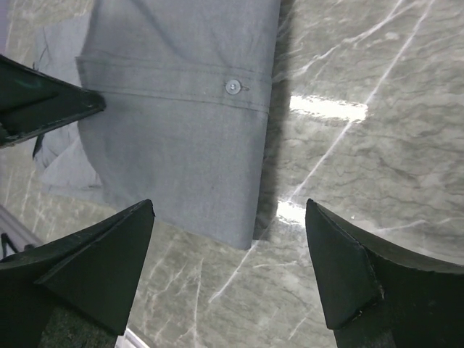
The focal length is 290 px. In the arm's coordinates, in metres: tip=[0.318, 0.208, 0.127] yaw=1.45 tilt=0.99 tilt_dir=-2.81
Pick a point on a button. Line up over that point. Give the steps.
Button: pixel (233, 86)
Spot straight below the gripper: (307, 190)
Gap right in the image ≈ -0.052 m
Gap up in the image ≈ 0.088 m
Image right, in the arm's axes = (cos(yaw), sin(yaw)) = (cos(1.45), sin(1.45)) = (0.121, 0.993)
Image up, in the arm's axes = (-sin(yaw), cos(yaw)) = (-0.993, 0.121)
Move = gap right × image right + gap up × image up = -0.052 × (0.121, 0.993) + 0.088 × (-0.993, 0.121) = (-0.094, -0.041) m
Goal = tip + move = (0.318, 0.208) + (-0.094, -0.041) = (0.224, 0.167) m
Distance to move = √((-0.094)² + (-0.041)²) = 0.103 m
Lined up before moving (within 0.02 m)? 0.103 ≥ 0.02, so no
